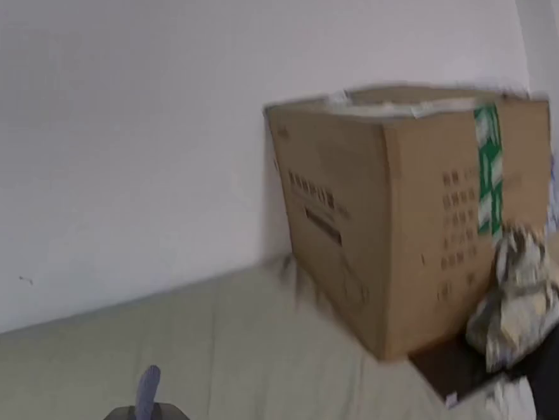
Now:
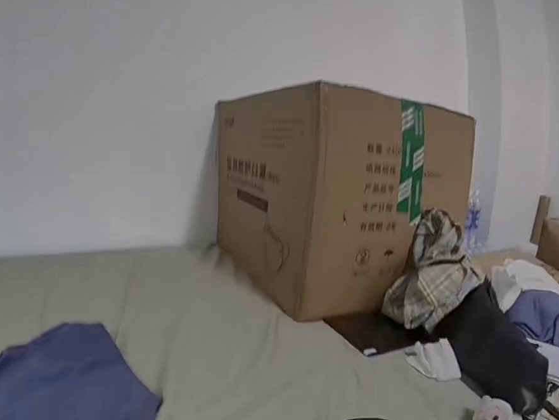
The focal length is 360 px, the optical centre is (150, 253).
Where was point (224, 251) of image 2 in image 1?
[301, 267]
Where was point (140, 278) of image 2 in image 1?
[222, 323]
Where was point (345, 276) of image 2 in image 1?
[428, 309]
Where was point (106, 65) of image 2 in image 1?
[139, 97]
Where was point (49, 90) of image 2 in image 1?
[86, 140]
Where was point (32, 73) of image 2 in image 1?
[63, 127]
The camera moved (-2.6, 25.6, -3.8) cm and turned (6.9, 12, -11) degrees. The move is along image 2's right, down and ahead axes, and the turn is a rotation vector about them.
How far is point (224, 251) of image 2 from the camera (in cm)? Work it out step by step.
Match in image 1: (301, 267)
Lens distortion: too large to triangulate
Estimated depth: about 120.8 cm
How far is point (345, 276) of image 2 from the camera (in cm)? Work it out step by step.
Match in image 1: (428, 309)
Lens distortion: too large to triangulate
Estimated depth: about 76.3 cm
